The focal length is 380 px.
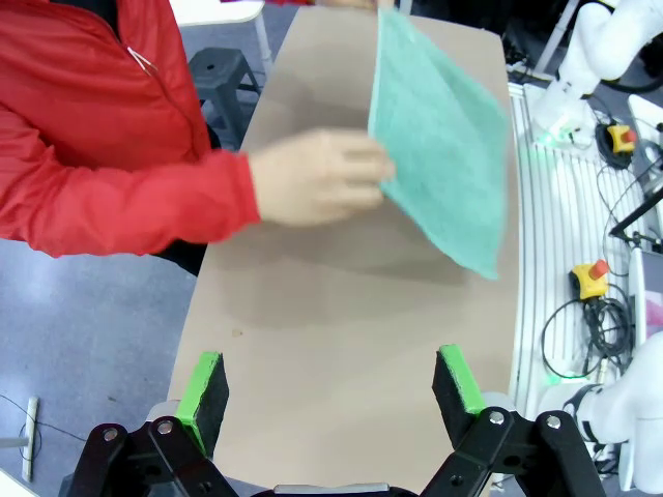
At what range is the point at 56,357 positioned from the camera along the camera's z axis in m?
1.505

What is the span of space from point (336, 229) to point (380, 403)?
0.324 meters

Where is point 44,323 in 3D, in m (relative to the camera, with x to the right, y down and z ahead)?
(-1.520, 0.360, 1.561)

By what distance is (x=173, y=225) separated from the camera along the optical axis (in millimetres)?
377

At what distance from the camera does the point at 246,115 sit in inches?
72.92

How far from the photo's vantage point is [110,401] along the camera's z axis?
1.444 metres

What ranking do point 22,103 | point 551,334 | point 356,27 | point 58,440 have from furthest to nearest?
point 58,440
point 356,27
point 551,334
point 22,103

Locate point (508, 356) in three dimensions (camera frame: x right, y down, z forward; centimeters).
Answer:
(32.0, 18.2, 61.0)

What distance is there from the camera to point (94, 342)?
5.034 feet

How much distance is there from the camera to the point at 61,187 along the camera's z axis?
0.371m

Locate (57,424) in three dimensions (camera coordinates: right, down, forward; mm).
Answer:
(-1375, 847, 1395)

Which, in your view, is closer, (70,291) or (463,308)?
(463,308)

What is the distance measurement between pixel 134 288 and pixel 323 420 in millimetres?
1386

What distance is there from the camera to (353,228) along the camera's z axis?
27.65 inches

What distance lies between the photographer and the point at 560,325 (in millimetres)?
757

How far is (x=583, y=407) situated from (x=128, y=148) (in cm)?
89.3

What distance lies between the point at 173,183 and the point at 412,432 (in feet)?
1.722

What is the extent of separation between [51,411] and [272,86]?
185.1cm

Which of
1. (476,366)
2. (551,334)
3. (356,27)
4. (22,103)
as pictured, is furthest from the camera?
(356,27)

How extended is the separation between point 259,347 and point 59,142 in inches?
18.30

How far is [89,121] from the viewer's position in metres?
0.427

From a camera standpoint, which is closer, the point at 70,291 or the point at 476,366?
the point at 476,366

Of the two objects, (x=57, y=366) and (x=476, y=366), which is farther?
(x=57, y=366)
